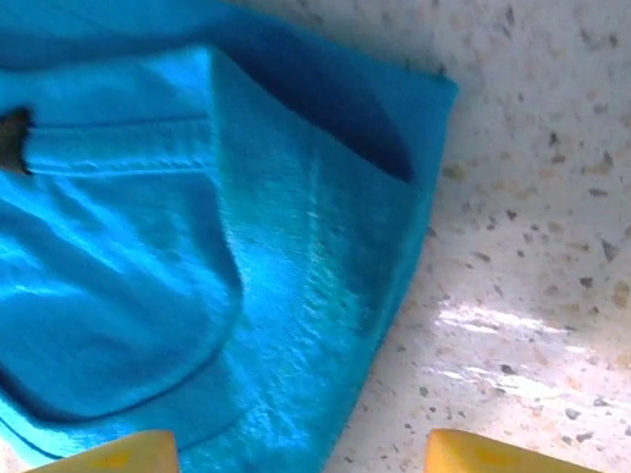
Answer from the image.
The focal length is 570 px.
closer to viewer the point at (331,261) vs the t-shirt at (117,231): the point at (331,261)
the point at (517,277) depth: 11 centimeters
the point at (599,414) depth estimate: 11 centimeters
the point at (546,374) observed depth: 11 centimeters
